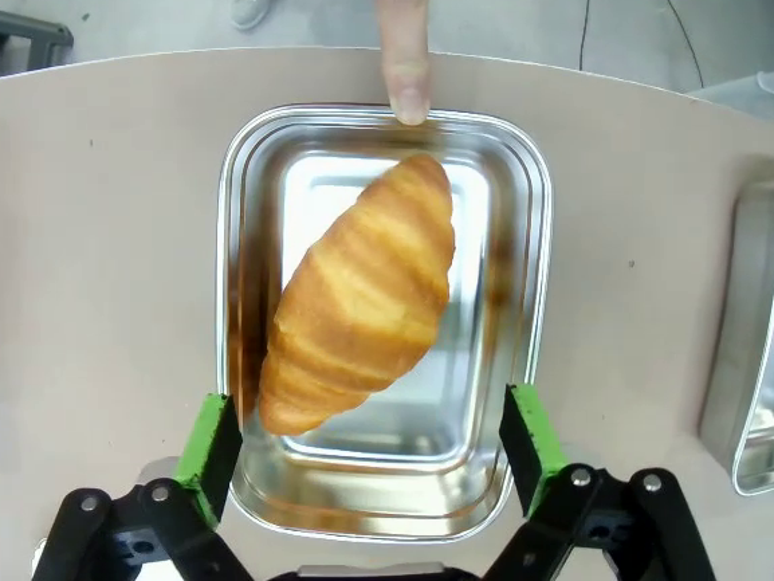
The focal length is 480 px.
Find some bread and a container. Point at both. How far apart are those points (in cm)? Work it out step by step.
Bread: at (364, 299), depth ≈ 19.0 cm
Container: at (405, 467), depth ≈ 24.3 cm
Difference across the image ≈ 9.7 cm
Depth difference = 24.3 − 19.0 = 5.3 cm
Straight-line distance = √(difference across the image² + depth difference²) = √(9.7² + 5.3²) = 11.1 cm
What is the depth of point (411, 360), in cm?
20.2
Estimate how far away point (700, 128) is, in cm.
21.1
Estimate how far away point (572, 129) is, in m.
0.217
